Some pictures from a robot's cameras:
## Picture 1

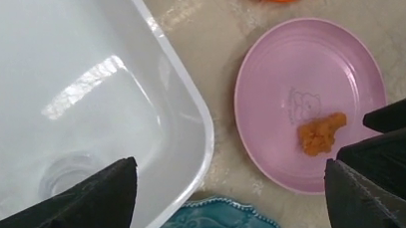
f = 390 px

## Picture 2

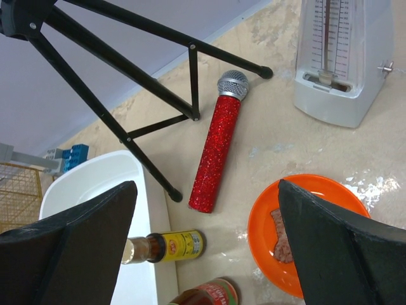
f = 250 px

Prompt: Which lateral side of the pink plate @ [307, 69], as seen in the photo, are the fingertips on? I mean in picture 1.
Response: left

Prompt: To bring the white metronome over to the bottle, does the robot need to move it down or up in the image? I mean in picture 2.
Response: down

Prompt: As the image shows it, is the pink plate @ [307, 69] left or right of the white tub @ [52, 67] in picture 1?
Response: right

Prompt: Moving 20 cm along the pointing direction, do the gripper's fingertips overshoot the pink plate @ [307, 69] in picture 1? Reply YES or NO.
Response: NO.

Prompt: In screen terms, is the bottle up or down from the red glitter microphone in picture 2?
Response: down

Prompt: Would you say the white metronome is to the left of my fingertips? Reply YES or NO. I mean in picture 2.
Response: NO.

